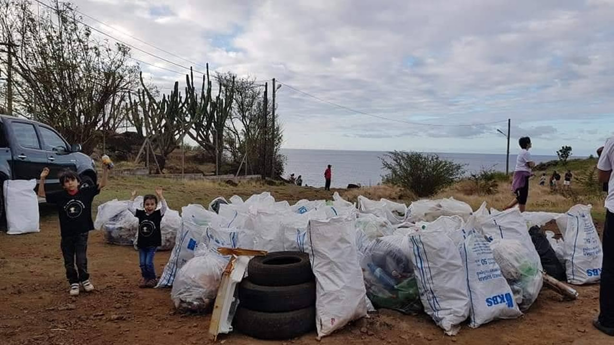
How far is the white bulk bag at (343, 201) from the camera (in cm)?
611.1
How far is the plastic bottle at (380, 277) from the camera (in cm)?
417.2
